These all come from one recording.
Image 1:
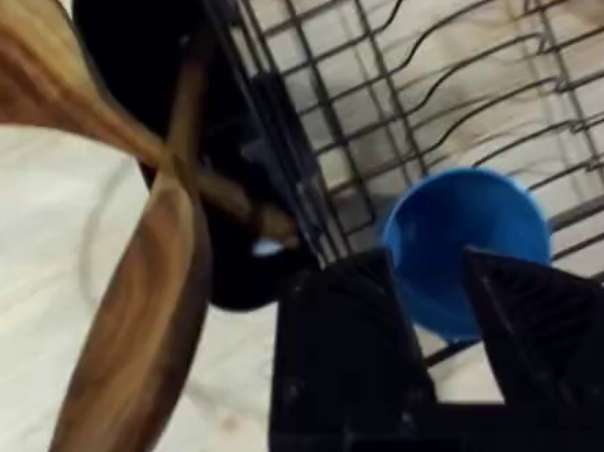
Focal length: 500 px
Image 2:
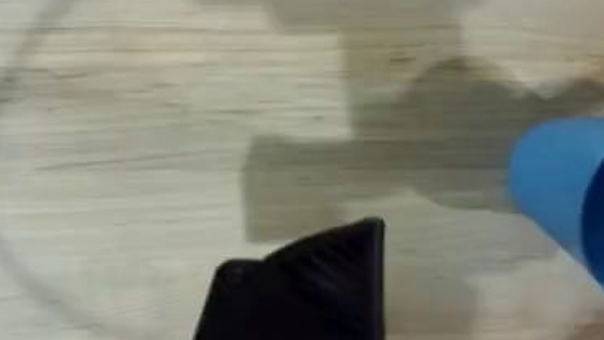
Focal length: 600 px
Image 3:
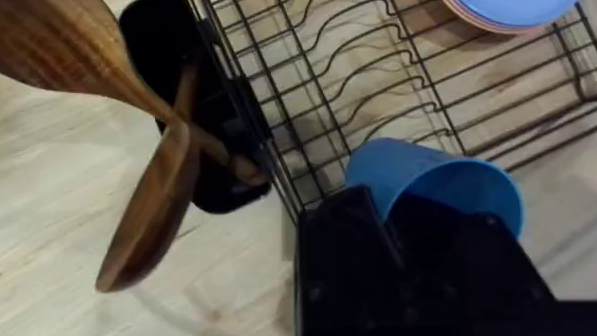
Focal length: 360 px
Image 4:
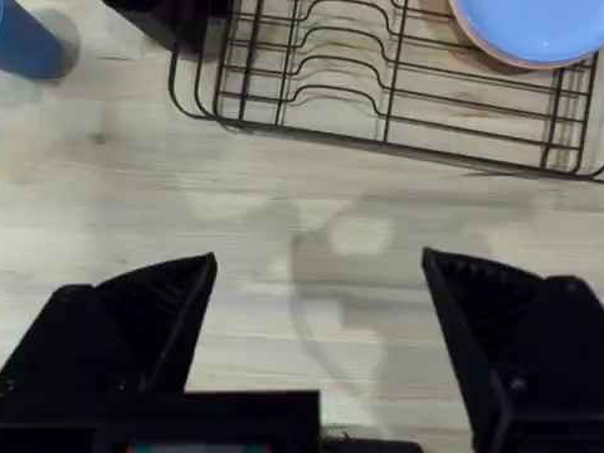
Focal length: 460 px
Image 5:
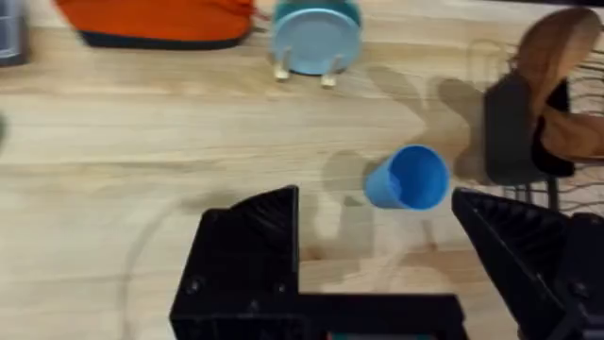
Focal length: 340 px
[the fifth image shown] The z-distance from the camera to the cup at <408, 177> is 46.1 cm.
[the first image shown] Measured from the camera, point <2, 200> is 32.8 cm away.
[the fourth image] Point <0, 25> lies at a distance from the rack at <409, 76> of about 36.9 cm.
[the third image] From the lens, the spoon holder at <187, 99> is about 23.7 cm away.
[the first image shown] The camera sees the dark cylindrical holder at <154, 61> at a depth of 25.9 cm.
